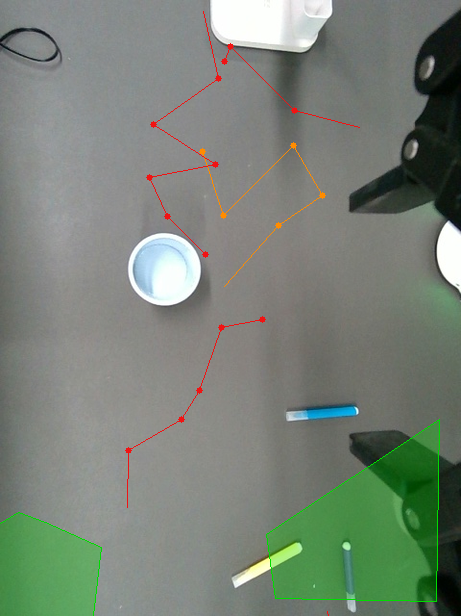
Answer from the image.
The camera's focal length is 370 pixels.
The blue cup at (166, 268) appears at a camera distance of 554 millimetres.
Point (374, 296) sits 656 millimetres from the camera.
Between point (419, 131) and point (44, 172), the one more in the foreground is point (419, 131).
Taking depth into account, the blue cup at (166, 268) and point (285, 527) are 498 millimetres apart.
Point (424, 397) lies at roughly 703 millimetres from the camera.
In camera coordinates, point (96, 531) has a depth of 575 millimetres.
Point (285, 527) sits 656 millimetres from the camera.
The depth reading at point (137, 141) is 539 millimetres.
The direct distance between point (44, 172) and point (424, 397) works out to 748 millimetres.
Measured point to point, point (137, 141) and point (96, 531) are 598 millimetres apart.
